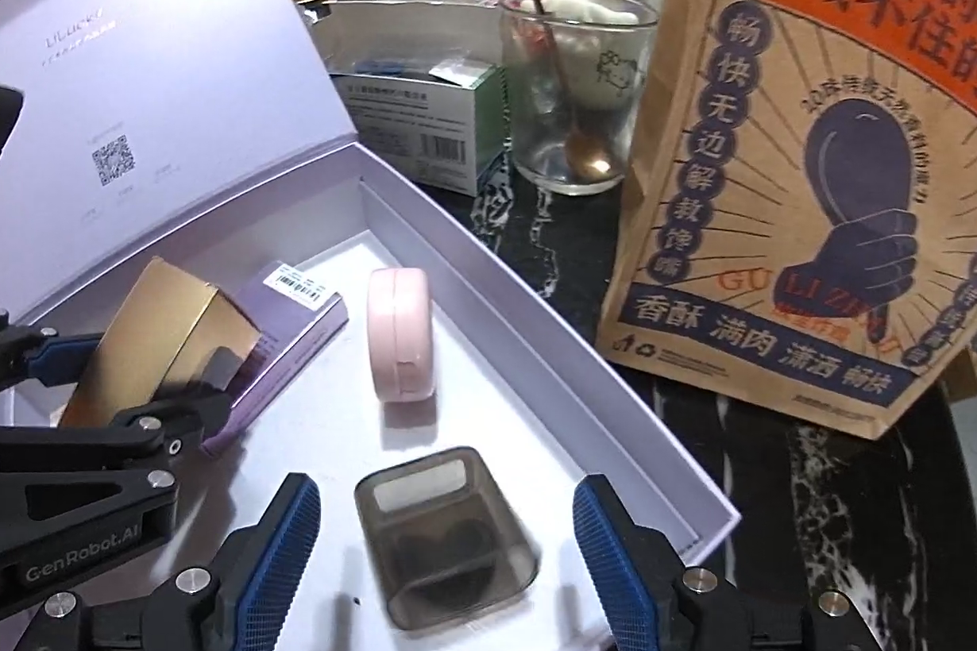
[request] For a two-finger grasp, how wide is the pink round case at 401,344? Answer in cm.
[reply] 2.1
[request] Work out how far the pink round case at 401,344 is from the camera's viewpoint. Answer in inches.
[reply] 6.2
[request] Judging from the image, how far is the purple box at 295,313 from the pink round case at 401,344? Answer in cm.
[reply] 7.0
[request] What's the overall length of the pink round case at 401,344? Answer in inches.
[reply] 1.8
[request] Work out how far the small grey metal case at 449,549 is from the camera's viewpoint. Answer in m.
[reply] 0.132
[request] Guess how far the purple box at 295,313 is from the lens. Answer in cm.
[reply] 20.5
